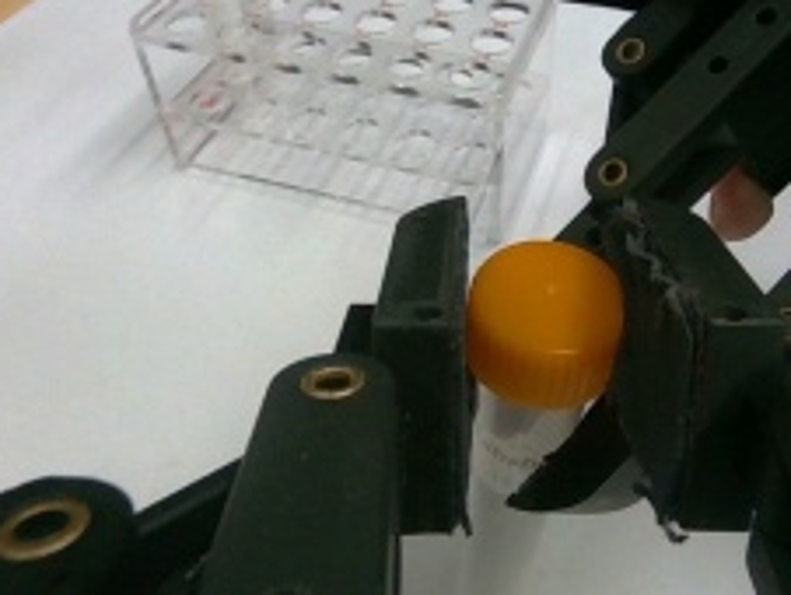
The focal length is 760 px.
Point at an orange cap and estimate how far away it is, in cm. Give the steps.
Position in the image: (547, 288)
Edge pixels: (544, 243), (544, 407)
Apparent size = 407 - 243 = 164 px
True size ≈ 2.0 cm
Distance = focal length * true size / apparent size = 760 * 2.0 / 164 = 9.3 cm
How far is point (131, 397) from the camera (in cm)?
26.4
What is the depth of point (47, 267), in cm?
30.4
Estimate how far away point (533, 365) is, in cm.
8.6
